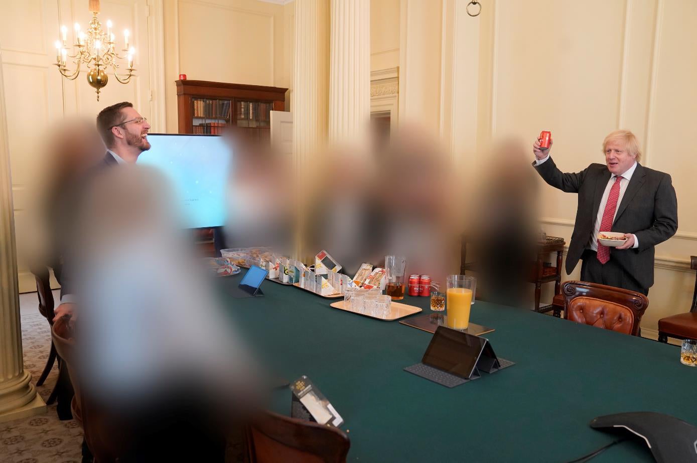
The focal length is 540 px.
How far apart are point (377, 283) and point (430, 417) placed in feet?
3.29

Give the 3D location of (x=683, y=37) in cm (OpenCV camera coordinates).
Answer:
(209, -121, 336)

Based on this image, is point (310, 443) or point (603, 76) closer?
point (310, 443)

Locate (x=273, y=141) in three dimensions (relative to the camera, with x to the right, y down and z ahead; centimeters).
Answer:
(-84, -101, 603)

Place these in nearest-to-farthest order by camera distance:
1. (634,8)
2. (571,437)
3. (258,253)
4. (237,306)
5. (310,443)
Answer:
1. (310,443)
2. (571,437)
3. (237,306)
4. (258,253)
5. (634,8)

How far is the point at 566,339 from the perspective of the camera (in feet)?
5.73

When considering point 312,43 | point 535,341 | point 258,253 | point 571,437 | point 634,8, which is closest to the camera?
point 571,437

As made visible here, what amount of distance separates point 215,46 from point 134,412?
6005 millimetres

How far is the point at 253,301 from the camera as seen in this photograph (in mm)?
2168

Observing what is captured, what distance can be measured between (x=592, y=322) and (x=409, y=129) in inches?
73.5

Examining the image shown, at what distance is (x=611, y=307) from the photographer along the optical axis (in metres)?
2.07

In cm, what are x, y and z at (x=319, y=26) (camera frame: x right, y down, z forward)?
(-23, -168, 442)

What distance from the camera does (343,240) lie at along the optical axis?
3.38 m

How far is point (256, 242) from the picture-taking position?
317cm

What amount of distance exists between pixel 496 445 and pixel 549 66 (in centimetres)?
365

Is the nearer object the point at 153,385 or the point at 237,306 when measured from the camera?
the point at 153,385

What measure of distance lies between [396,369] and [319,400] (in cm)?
41

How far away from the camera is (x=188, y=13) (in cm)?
636

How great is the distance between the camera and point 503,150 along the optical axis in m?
3.74

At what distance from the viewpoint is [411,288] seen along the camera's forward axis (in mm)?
2273

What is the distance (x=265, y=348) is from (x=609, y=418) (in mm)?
937

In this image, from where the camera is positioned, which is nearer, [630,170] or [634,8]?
[630,170]

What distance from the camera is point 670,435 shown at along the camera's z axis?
103 cm
